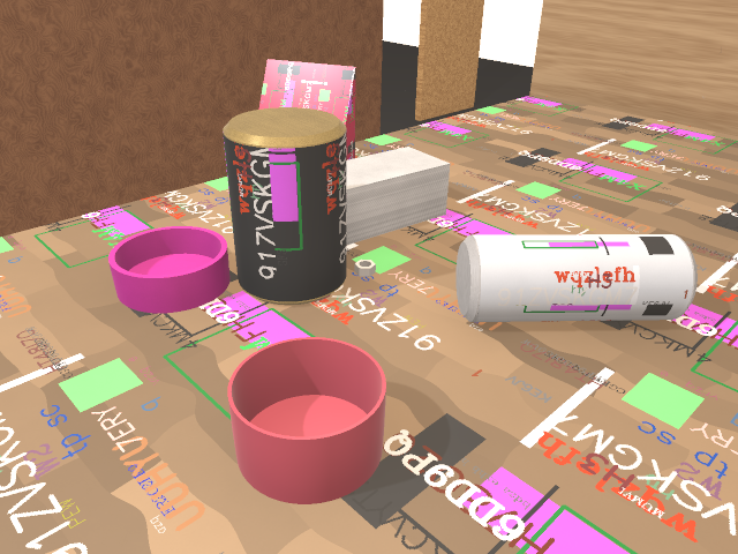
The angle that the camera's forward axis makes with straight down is 60°.
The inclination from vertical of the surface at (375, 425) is 1°.
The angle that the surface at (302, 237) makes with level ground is 90°.
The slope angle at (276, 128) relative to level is 0°.
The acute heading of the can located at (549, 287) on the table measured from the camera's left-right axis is 3°.
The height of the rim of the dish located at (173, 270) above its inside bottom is 20 mm.
